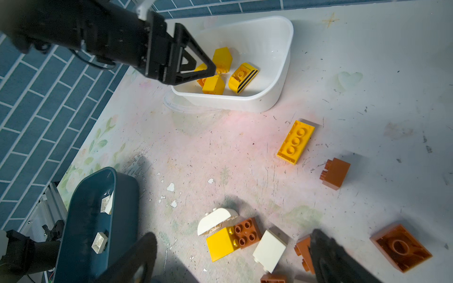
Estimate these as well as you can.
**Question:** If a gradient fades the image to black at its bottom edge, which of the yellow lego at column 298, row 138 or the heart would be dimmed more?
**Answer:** the yellow lego

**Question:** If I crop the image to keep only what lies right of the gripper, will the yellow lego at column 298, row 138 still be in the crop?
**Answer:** yes

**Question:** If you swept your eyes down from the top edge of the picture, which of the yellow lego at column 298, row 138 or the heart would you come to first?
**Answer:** the heart

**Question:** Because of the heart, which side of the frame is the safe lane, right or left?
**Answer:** left

